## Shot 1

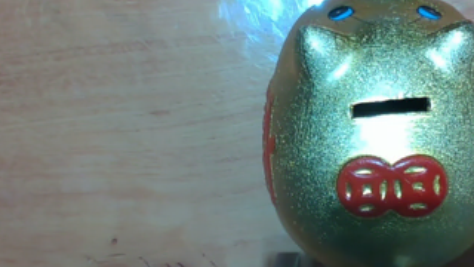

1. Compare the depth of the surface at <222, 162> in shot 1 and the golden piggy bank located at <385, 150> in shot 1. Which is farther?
The surface at <222, 162> in shot 1
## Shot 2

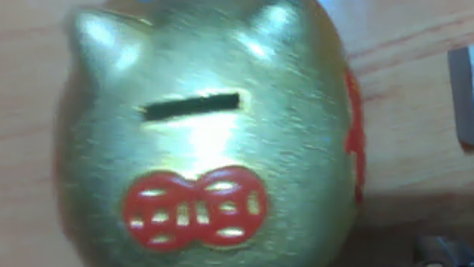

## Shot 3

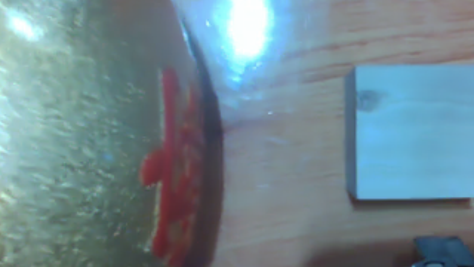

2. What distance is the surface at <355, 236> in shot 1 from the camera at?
Around 31.2 centimeters
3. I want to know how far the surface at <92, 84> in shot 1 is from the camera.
Around 44.1 centimeters
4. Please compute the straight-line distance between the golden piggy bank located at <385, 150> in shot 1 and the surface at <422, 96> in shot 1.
Around 3.0 centimeters
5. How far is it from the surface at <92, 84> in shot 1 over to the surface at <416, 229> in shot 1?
Around 23.3 centimeters
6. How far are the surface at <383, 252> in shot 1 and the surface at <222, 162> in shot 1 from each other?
Around 14.9 centimeters
